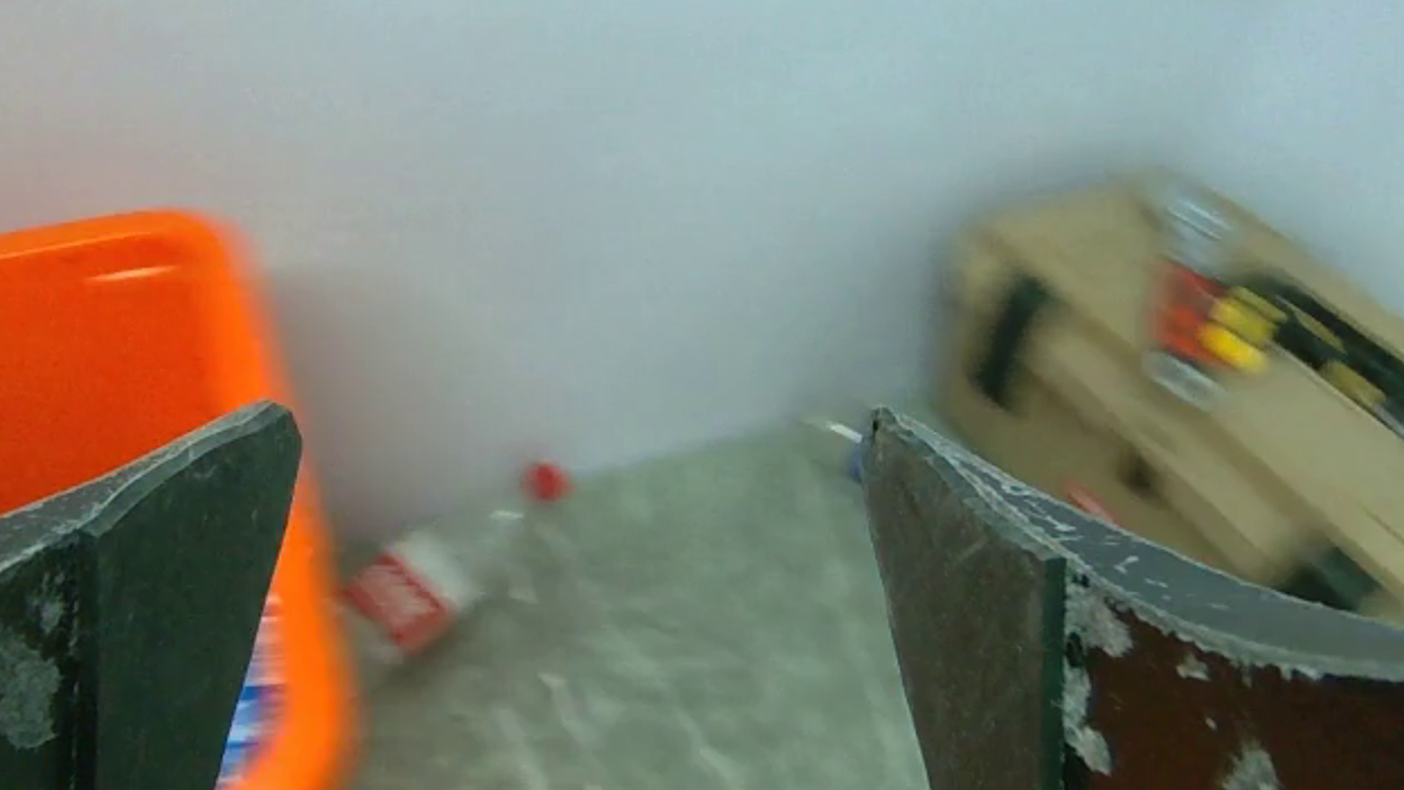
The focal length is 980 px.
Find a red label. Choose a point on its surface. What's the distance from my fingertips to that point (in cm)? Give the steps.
Where the fingertips would meet: at (576, 424), depth ~ 14.9 cm
Red label: at (390, 595), depth ~ 67.1 cm
Ahead = object depth - fingertip depth = 67.1 - 14.9 = 52.2 cm
Right of the fingertips ~ -15.0 cm
Down from the fingertips ~ 18.0 cm
Total distance = sqrt(ahead**2 + right**2 + down**2) = sqrt(52.2**2 + (-15.0)**2 + 18.0**2) = 57.2 cm
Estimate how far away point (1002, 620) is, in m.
0.10
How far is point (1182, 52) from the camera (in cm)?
75.5
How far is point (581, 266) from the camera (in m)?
0.68
